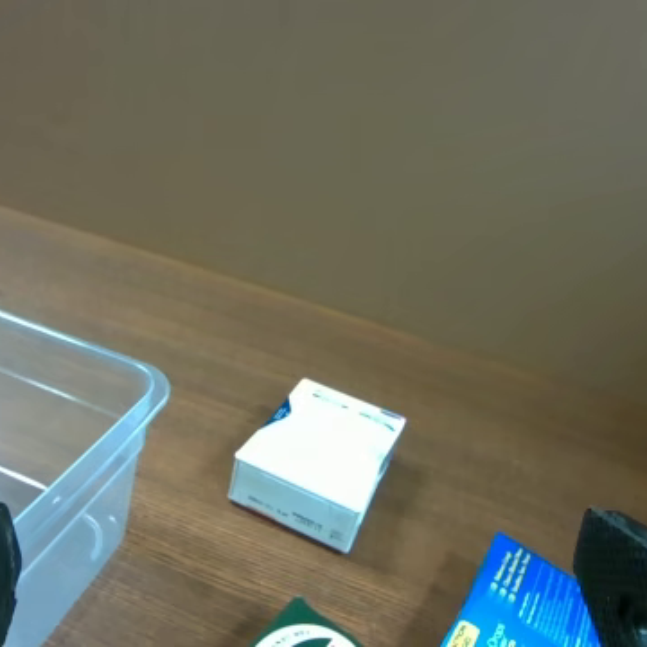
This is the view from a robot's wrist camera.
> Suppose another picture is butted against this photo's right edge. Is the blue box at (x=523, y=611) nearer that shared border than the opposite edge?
yes
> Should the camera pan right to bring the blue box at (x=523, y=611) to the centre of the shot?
yes
